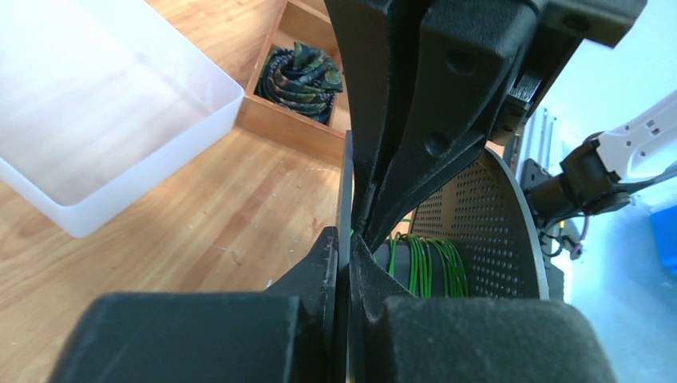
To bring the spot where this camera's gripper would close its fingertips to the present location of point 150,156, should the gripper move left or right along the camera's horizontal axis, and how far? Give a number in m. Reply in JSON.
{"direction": "left", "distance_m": 0.140}

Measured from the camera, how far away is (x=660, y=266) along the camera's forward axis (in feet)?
2.16

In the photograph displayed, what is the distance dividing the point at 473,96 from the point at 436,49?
0.61 inches

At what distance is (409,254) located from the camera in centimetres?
17.3

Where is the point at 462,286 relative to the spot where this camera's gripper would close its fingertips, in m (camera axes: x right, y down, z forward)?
(0.058, 0.026, 0.017)

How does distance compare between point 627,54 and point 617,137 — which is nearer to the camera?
point 617,137

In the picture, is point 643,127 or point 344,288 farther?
point 643,127

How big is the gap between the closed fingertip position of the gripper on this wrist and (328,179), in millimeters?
240

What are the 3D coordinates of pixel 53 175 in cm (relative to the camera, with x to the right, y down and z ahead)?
(-22.5, -1.5, 26.3)

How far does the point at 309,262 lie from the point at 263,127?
0.910 ft

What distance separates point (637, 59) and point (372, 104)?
2.473 ft

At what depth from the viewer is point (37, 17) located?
0.31 metres

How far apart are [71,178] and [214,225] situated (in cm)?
11.3

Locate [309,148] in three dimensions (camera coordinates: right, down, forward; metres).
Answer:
(-0.039, -0.050, 0.377)

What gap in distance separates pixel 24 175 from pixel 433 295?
0.30m

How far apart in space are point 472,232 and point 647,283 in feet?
2.18

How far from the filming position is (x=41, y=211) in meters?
0.25

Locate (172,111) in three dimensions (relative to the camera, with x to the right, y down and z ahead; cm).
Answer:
(-16.7, -8.1, 33.2)

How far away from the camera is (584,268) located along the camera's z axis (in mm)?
542

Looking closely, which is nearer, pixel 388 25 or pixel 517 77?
pixel 388 25

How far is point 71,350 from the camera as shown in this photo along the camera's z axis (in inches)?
1.22

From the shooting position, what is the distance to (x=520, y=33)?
0.07m

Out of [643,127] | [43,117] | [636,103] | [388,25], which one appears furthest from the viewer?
[636,103]

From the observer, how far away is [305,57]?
0.36 m

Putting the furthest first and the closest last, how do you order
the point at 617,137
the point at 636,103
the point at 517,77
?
1. the point at 636,103
2. the point at 617,137
3. the point at 517,77

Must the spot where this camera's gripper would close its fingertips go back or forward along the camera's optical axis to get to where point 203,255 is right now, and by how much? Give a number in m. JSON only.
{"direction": "forward", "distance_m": 0.140}

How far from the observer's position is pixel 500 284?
14.1 cm
